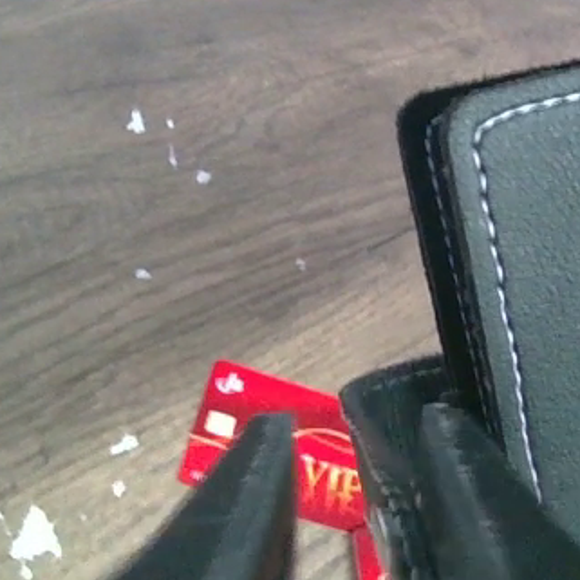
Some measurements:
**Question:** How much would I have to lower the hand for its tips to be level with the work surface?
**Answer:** 20.0 cm.

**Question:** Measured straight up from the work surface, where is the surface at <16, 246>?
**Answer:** 0.0 cm.

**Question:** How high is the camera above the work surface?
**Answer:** 29.1 cm.

